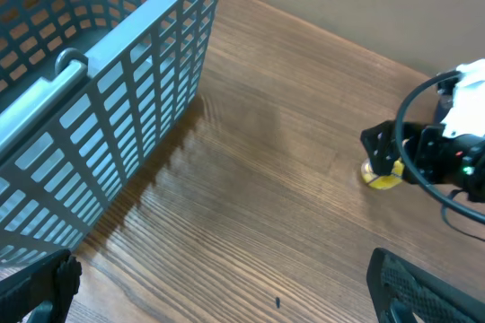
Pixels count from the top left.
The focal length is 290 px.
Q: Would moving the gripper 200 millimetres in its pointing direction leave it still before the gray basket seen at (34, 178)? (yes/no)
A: no
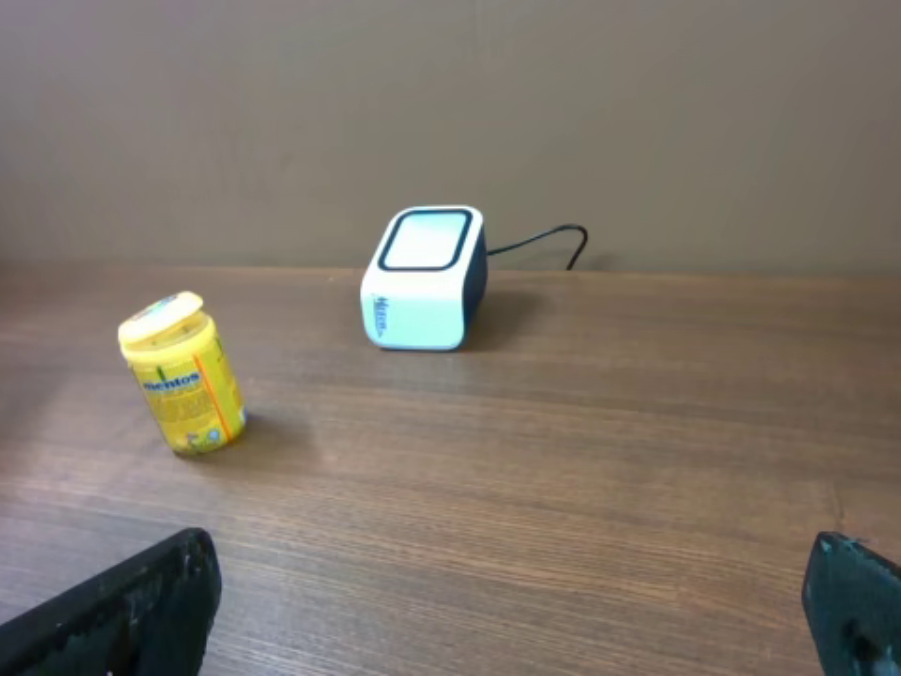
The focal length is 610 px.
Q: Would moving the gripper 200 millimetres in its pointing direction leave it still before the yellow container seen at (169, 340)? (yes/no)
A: yes
